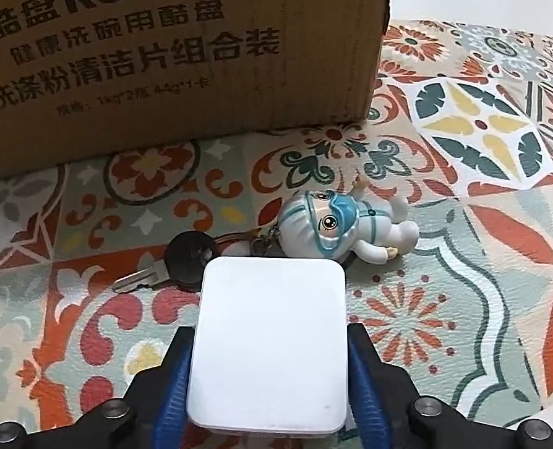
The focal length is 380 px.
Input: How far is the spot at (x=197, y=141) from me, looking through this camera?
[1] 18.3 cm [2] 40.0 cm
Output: 1
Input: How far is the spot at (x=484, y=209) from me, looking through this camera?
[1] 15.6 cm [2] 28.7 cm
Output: 1
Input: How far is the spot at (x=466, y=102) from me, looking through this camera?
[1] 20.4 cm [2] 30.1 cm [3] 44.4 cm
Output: 1
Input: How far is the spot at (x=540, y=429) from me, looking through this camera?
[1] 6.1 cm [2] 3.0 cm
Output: 1
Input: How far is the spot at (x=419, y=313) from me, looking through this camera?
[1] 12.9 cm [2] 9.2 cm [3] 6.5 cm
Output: 1
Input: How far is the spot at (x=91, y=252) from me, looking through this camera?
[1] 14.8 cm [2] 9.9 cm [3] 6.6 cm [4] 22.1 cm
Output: 1
